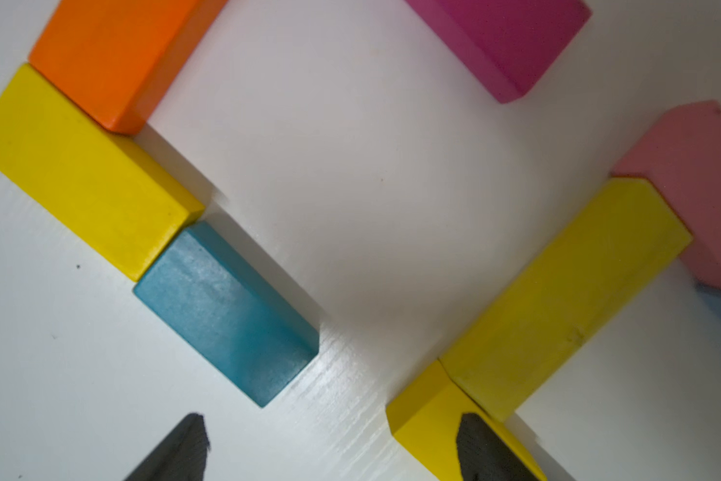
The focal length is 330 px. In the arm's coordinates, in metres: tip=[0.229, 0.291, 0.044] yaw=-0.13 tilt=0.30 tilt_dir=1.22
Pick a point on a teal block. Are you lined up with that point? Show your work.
Teal block: pixel (225, 318)
Going straight down, the gripper lands at: (320, 373)
Gap right in the image ≈ -0.032 m
Gap up in the image ≈ 0.027 m
Image right, in the arm's axes = (cos(yaw), sin(yaw)) = (cos(-0.13), sin(-0.13)) = (0.992, -0.130)
Image up, in the arm's axes = (-sin(yaw), cos(yaw)) = (0.130, 0.992)
Move = gap right × image right + gap up × image up = -0.032 × (0.992, -0.130) + 0.027 × (0.130, 0.992) = (-0.028, 0.031) m
New position = tip + move = (0.229, 0.291) + (-0.028, 0.031) = (0.201, 0.322) m
Distance to move = √((-0.028)² + 0.031²) = 0.042 m
Lined up (within 0.02 m)? 0.042 ≥ 0.02, so no
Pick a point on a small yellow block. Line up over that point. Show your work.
Small yellow block: pixel (427, 429)
Going straight down, the gripper lands at: (320, 373)
Gap right in the image ≈ 0.039 m
Gap up in the image ≈ -0.014 m
Image right, in the arm's axes = (cos(yaw), sin(yaw)) = (cos(-0.13), sin(-0.13)) = (0.992, -0.130)
Image up, in the arm's axes = (-sin(yaw), cos(yaw)) = (0.130, 0.992)
Move = gap right × image right + gap up × image up = 0.039 × (0.992, -0.130) + (-0.014) × (0.130, 0.992) = (0.037, -0.019) m
New position = tip + move = (0.229, 0.291) + (0.037, -0.019) = (0.266, 0.272) m
Distance to move = √(0.037² + (-0.019)²) = 0.042 m
Lined up before moving (within 0.02 m)? 0.042 ≥ 0.02, so no
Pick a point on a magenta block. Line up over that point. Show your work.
Magenta block: pixel (488, 19)
Going straight down, the gripper lands at: (320, 373)
Gap right in the image ≈ 0.048 m
Gap up in the image ≈ 0.112 m
Image right, in the arm's axes = (cos(yaw), sin(yaw)) = (cos(-0.13), sin(-0.13)) = (0.992, -0.130)
Image up, in the arm's axes = (-sin(yaw), cos(yaw)) = (0.130, 0.992)
Move = gap right × image right + gap up × image up = 0.048 × (0.992, -0.130) + 0.112 × (0.130, 0.992) = (0.062, 0.105) m
New position = tip + move = (0.229, 0.291) + (0.062, 0.105) = (0.291, 0.396) m
Distance to move = √(0.062² + 0.105²) = 0.122 m
Lined up before moving (within 0.02 m)? 0.122 ≥ 0.02, so no
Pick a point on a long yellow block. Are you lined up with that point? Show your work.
Long yellow block: pixel (564, 297)
Going straight down, the gripper lands at: (320, 373)
Gap right in the image ≈ 0.083 m
Gap up in the image ≈ 0.033 m
Image right, in the arm's axes = (cos(yaw), sin(yaw)) = (cos(-0.13), sin(-0.13)) = (0.992, -0.130)
Image up, in the arm's axes = (-sin(yaw), cos(yaw)) = (0.130, 0.992)
Move = gap right × image right + gap up × image up = 0.083 × (0.992, -0.130) + 0.033 × (0.130, 0.992) = (0.087, 0.022) m
New position = tip + move = (0.229, 0.291) + (0.087, 0.022) = (0.316, 0.313) m
Distance to move = √(0.087² + 0.022²) = 0.090 m
Lined up (within 0.02 m)? 0.090 ≥ 0.02, so no
